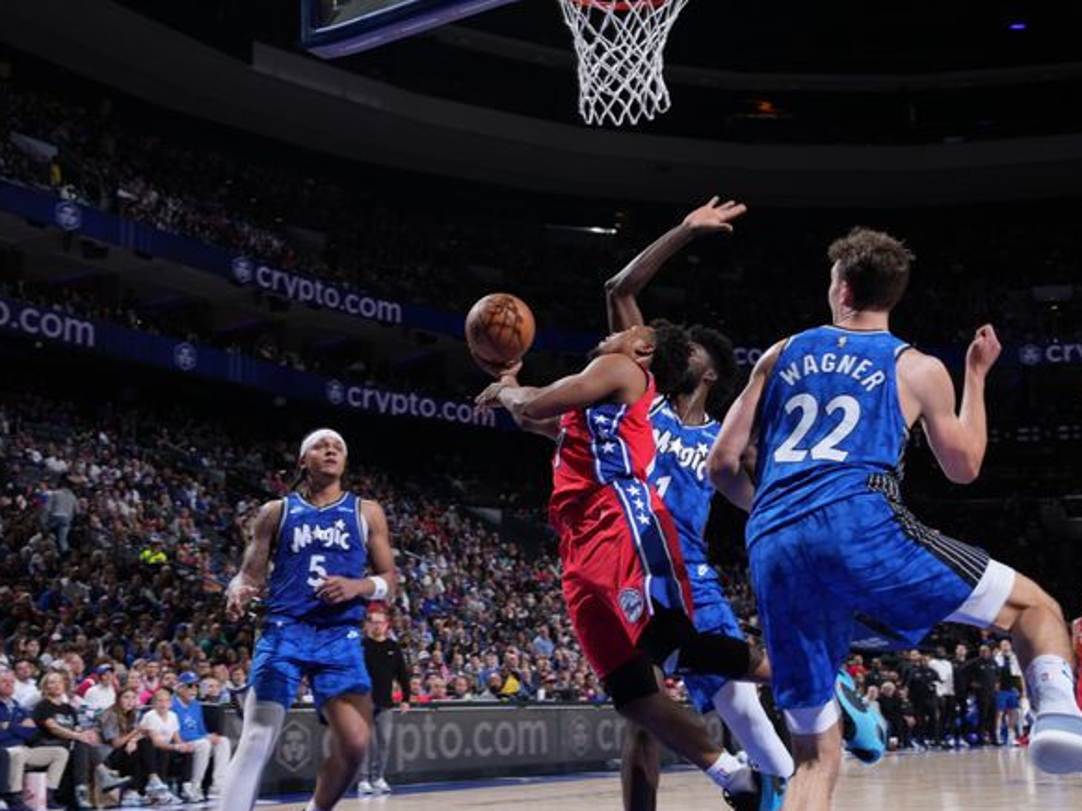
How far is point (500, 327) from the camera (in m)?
5.703
